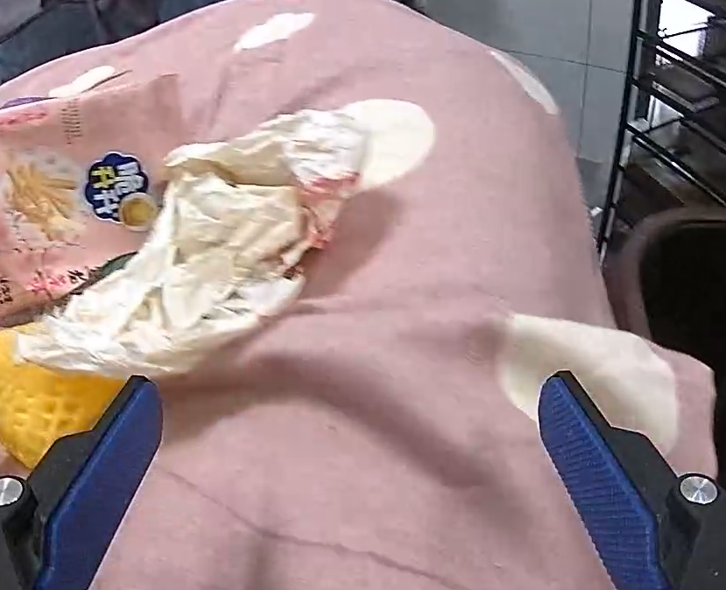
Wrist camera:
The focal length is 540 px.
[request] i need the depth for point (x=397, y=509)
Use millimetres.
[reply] Roughly 135 millimetres.
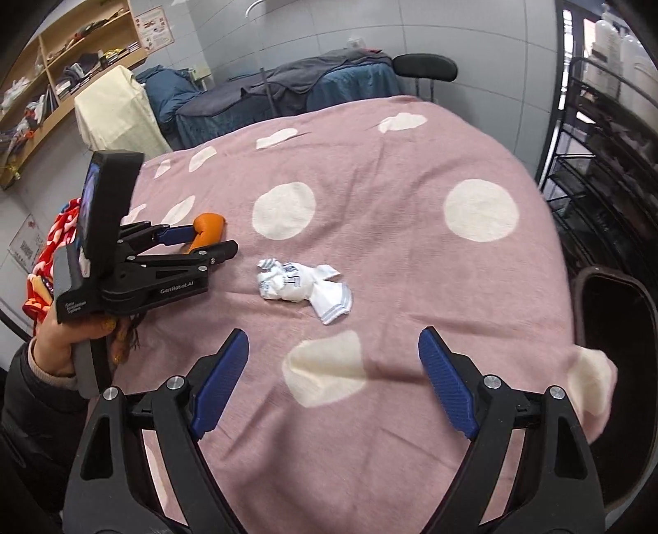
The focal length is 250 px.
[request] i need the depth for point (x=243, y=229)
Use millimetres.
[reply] Roughly 251 millimetres.
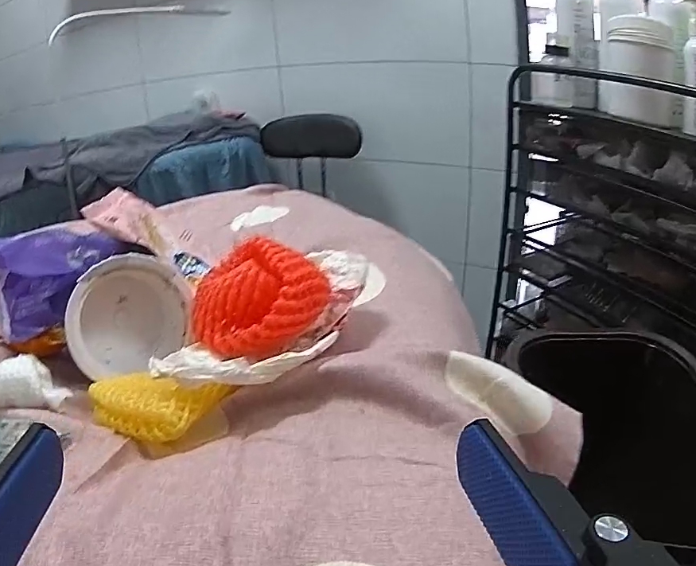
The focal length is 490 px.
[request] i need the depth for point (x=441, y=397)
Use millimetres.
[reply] Roughly 240 millimetres.
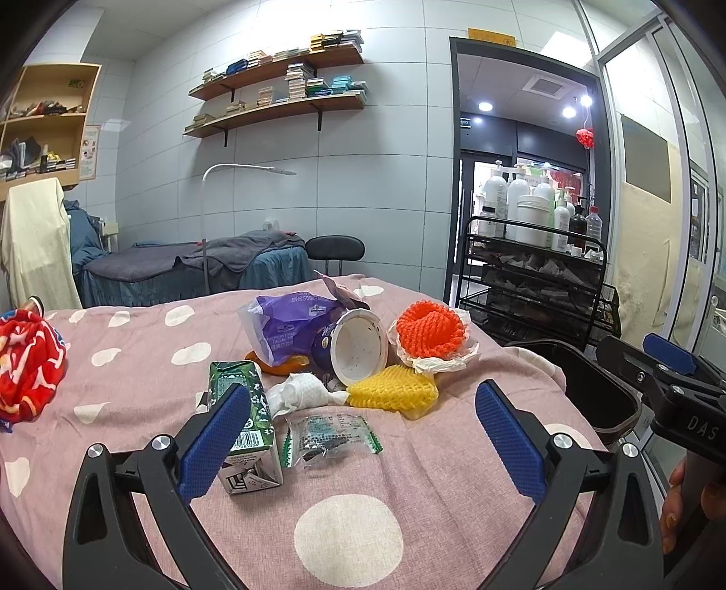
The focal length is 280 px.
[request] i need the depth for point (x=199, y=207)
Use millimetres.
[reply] Roughly 1637 millimetres.
